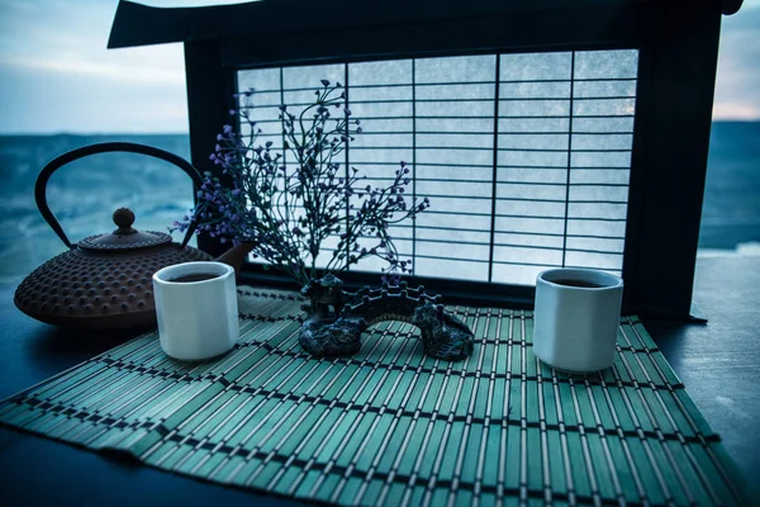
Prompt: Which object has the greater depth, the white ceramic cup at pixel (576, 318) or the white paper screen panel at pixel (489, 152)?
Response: the white paper screen panel

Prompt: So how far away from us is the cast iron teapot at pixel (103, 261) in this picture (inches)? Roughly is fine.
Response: 21in

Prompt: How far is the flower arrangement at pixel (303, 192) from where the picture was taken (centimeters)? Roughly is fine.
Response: 54cm

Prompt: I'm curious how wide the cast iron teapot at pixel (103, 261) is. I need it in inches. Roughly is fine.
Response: 6in

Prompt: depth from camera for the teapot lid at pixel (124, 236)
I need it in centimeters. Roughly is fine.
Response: 56cm

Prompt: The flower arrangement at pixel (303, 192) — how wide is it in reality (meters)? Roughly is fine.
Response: 0.17m

